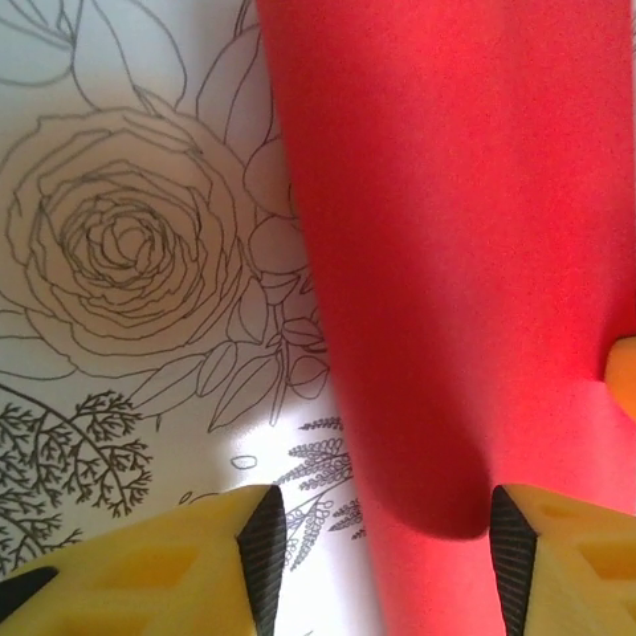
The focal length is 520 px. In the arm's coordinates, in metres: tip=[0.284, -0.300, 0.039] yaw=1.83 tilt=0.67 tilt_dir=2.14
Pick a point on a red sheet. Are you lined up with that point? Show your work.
Red sheet: at (457, 133)
Going straight down, the gripper lands at: (363, 488)
Offset right in the image ≈ 0.010 m
Offset up in the image ≈ 0.065 m
Image right, in the arm's axes = (cos(yaw), sin(yaw)) = (cos(1.83), sin(1.83)) = (-0.256, 0.967)
Image up, in the arm's axes = (-sin(yaw), cos(yaw)) = (-0.967, -0.256)
Move = offset right * image right + offset up * image up = 0.010 * (-0.256, 0.967) + 0.065 * (-0.967, -0.256) = (-0.065, -0.007) m
Goal = tip + move = (0.284, -0.300) + (-0.065, -0.007) = (0.219, -0.307) m
Distance to move = sqrt((-0.065)^2 + (-0.007)^2) = 0.065 m
Lined up (within 0.02 m)? 0.065 >= 0.02, so no
